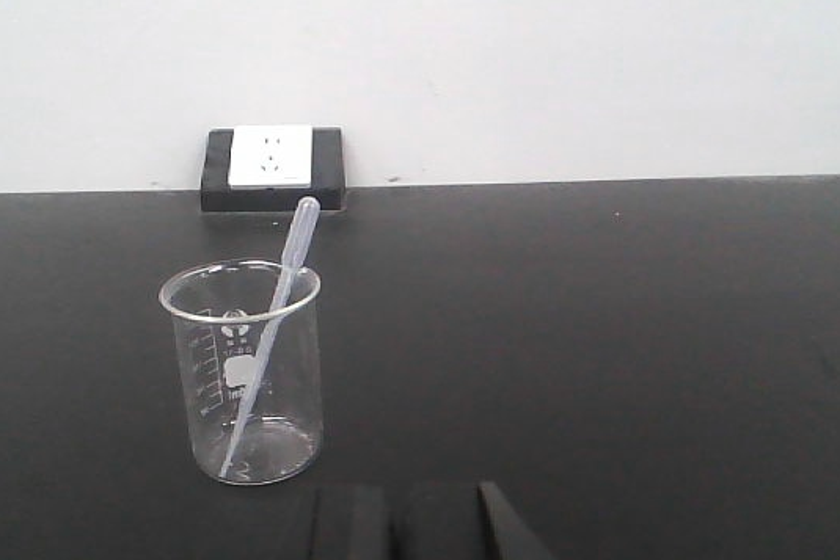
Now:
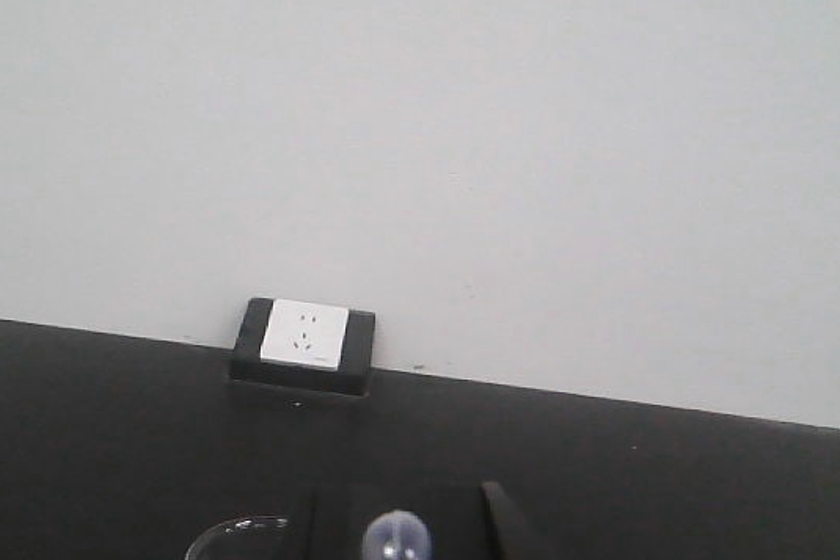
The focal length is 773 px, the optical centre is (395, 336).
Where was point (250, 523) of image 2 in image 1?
[222, 268]
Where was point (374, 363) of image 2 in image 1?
[348, 181]
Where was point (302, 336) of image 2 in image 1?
[268, 159]
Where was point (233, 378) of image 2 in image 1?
[206, 211]
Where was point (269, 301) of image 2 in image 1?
[229, 131]
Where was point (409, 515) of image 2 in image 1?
moved
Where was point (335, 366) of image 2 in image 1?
[307, 182]
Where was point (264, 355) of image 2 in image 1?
[233, 182]
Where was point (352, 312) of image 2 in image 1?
[316, 129]
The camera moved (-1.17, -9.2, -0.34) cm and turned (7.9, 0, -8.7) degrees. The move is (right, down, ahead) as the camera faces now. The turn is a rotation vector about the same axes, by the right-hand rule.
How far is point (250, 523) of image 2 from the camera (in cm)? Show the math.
In image 1: (222, 268)
Lens distortion: small
Without the rotation = (222, 268) rotated by (-7.9, 0, 8.7) degrees = (227, 349)
Parallax in y = 349 − 523 = -174 px
Pixels from centre = 349 − 336 = 13 px
Depth = (focal length × move down − pixels from centre × move ahead) ÷ parallax = (773 × (-9.2) − 13 × (-0.34)) ÷ (-174) = (-7111.6 − (-4.42)) ÷ (-174) = -7107.18 ÷ (-174) = 40.8 cm
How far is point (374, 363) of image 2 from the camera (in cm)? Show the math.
In image 1: (348, 181)
Lens distortion: small
Without the rotation = (348, 181) rotated by (-7.9, 0, 8.7) degrees = (364, 284)
Parallax in y = 284 − 363 = -79 px
Pixels from centre = 284 − 336 = -52 px
Depth = (focal length × move down − pixels from centre × move ahead) ÷ parallax = (773 × (-9.2) − (-52) × (-0.34)) ÷ (-79) = (-7111.6 − 17.68) ÷ (-79) = -7129.28 ÷ (-79) = 90.2 cm
